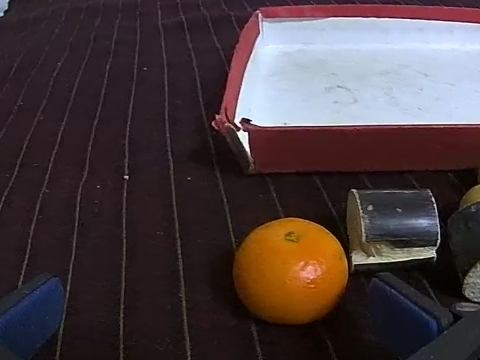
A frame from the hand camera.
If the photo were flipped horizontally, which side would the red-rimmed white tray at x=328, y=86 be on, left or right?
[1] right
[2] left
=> [2] left
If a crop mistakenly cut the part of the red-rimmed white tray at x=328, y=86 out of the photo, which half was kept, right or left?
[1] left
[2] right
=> [1] left
